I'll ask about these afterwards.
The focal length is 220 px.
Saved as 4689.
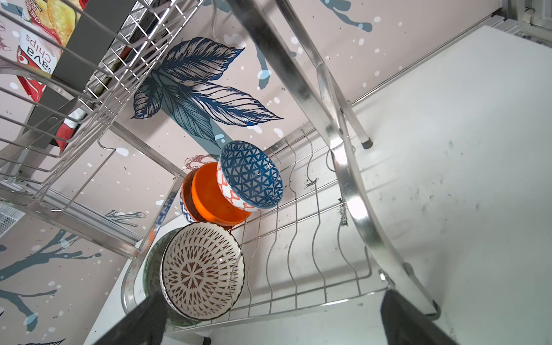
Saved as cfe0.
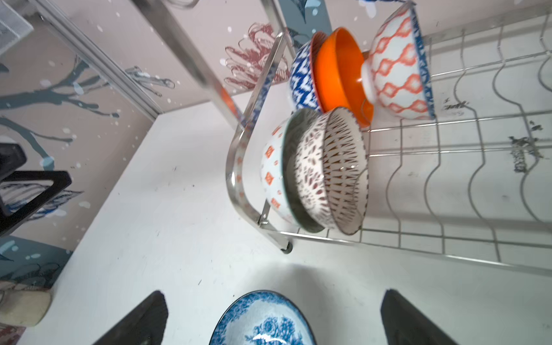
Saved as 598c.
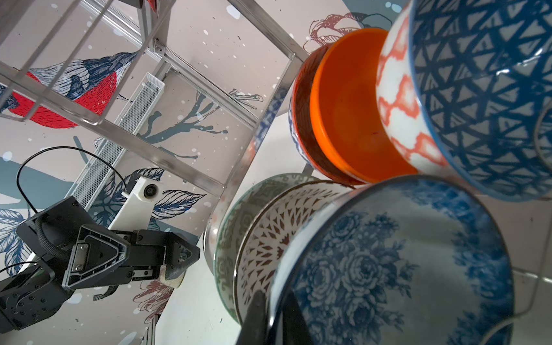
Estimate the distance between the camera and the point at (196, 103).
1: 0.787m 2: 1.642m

1

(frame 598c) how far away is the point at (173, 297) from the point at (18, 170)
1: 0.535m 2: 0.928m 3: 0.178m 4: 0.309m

1

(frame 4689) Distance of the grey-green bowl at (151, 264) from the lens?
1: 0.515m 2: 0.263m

2

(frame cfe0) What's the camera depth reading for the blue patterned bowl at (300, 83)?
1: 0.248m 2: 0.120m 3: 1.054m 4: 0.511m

1

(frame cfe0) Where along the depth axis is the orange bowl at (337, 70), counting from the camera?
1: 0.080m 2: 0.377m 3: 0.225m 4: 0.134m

3

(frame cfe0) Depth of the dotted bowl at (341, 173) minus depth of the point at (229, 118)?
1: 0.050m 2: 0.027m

1

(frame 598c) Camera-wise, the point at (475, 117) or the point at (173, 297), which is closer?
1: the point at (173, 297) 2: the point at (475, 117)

2

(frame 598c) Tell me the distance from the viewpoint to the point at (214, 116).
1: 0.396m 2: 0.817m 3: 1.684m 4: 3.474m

2

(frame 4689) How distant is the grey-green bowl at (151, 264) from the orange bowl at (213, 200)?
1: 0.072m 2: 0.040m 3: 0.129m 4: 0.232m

3

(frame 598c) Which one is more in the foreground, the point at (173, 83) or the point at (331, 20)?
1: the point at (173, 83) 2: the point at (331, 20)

2

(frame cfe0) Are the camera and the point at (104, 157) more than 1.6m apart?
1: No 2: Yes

1

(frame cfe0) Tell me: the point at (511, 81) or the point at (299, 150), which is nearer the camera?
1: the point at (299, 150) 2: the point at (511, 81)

1

